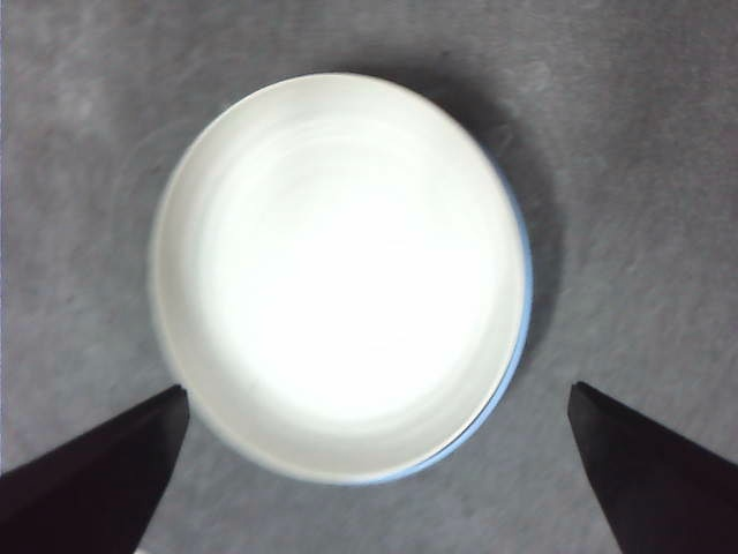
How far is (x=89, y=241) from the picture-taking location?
0.372 metres

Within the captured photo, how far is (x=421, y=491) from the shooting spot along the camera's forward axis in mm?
283

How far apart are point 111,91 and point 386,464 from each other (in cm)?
30.5

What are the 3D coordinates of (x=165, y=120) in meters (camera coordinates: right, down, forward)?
(-0.138, -0.101, 0.340)

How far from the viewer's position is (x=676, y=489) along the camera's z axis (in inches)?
3.32

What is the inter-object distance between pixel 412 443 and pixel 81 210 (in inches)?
11.29

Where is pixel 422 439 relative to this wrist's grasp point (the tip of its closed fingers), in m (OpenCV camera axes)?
(0.021, 0.052, 0.135)

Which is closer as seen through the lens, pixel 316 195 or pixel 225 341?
pixel 316 195

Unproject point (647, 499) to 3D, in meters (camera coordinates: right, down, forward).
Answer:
(0.047, 0.039, 0.092)

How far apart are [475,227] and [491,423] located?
0.100 metres

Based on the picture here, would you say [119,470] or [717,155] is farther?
[717,155]

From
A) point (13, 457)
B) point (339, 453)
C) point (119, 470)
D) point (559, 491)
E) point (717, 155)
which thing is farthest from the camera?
point (13, 457)

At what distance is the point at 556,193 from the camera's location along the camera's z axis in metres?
0.251

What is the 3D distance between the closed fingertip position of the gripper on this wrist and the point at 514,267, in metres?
0.137

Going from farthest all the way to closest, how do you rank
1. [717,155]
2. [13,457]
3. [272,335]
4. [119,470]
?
[13,457]
[272,335]
[717,155]
[119,470]

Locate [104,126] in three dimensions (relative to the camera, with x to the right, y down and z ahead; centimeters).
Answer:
(-18.9, -10.3, 36.1)

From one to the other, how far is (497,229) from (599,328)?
67 millimetres

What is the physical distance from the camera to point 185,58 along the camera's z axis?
13.09 inches

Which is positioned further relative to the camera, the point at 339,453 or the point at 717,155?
the point at 339,453

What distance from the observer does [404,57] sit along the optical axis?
0.917 ft

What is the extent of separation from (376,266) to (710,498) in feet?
0.707

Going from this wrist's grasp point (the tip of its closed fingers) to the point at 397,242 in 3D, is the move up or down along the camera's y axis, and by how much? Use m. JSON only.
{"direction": "up", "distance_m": 0.047}

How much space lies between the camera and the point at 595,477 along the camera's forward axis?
0.110 meters

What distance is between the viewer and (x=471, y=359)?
255mm

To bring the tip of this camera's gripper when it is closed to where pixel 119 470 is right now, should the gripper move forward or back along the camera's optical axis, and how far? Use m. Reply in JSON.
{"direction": "back", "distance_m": 0.028}

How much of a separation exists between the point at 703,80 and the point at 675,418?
0.488 feet

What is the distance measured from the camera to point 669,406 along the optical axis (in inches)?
9.20
